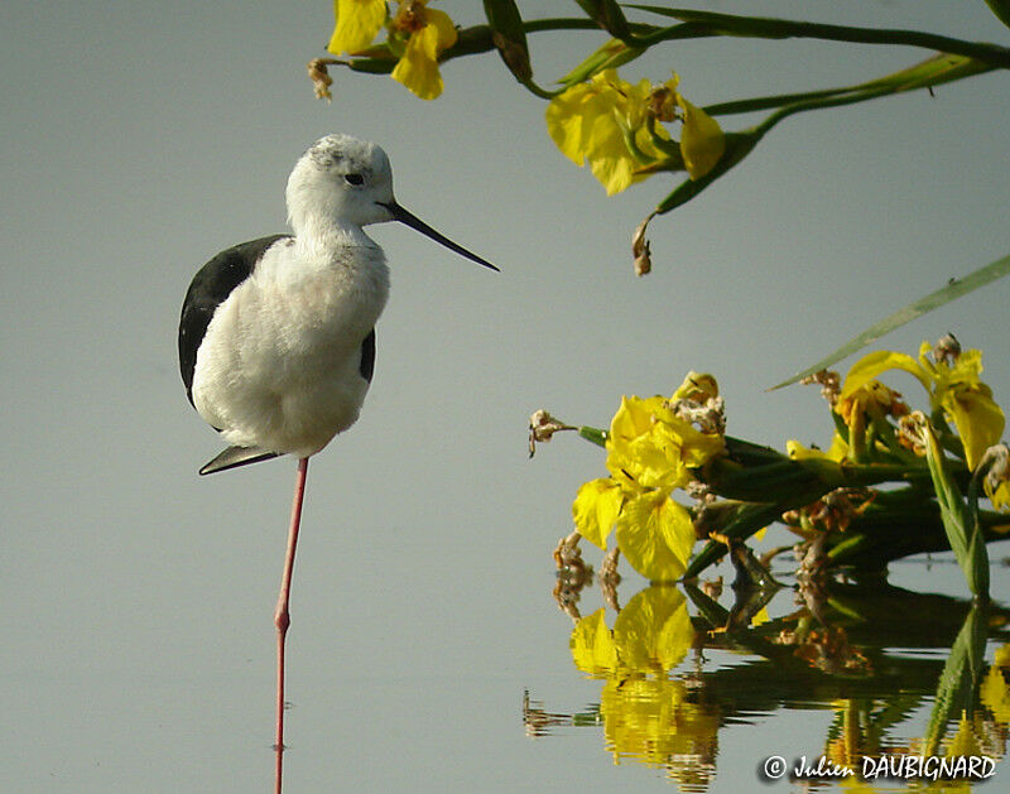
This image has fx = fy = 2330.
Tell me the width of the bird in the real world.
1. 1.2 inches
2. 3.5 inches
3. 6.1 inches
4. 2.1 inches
2.
